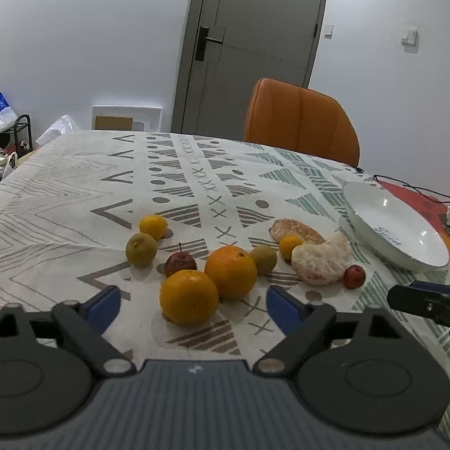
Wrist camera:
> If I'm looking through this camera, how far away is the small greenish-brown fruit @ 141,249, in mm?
207
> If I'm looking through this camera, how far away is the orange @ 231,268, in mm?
189
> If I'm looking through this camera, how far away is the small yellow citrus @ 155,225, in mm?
240
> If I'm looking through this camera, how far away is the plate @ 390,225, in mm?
347
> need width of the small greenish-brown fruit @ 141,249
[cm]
2.5
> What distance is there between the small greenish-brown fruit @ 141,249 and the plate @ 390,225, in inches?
15.5
